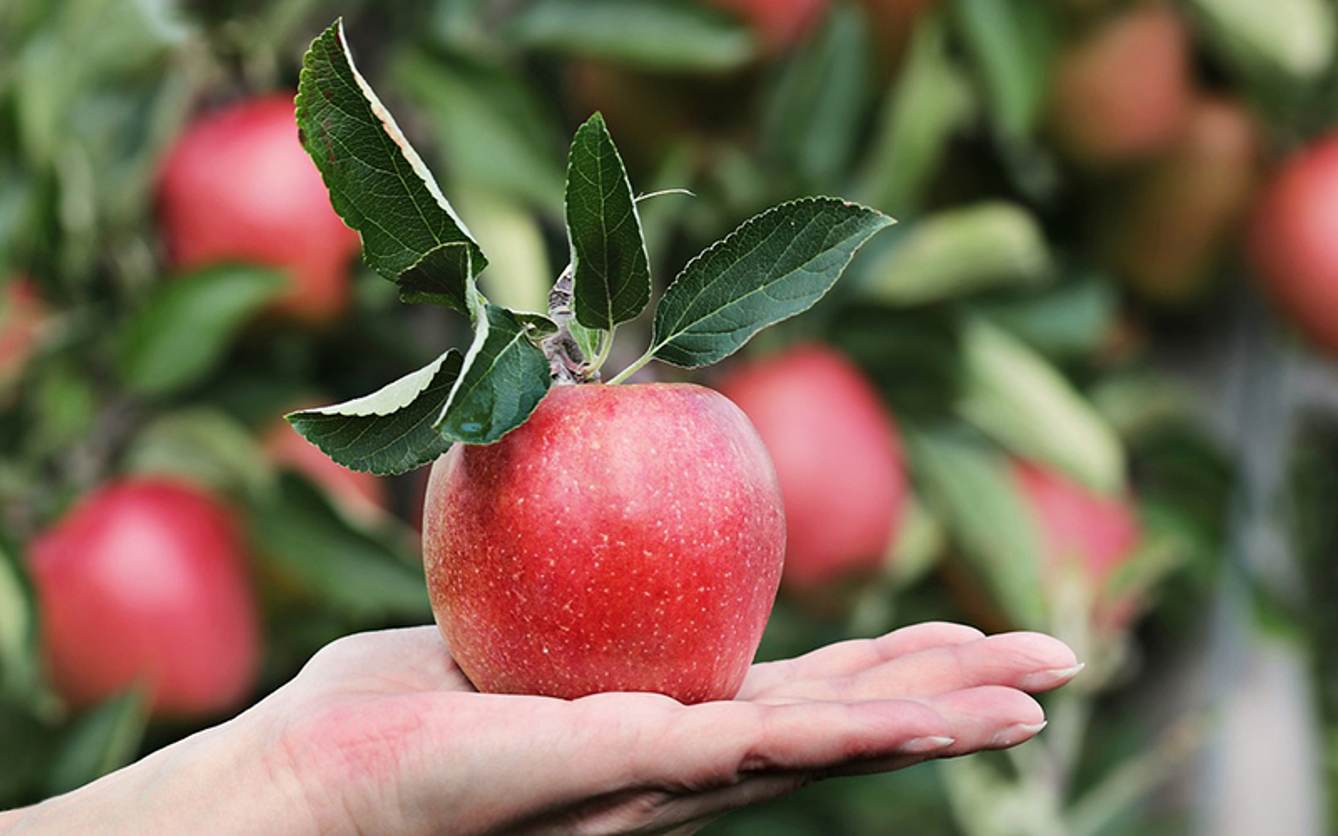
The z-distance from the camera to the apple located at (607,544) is 0.54 m.
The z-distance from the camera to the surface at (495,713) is 0.52 m.
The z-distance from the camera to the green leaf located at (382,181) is 0.53 m.
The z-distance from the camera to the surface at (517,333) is 0.53 m.
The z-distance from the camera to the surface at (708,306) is 0.55 m.
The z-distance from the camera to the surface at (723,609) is 0.55 m.
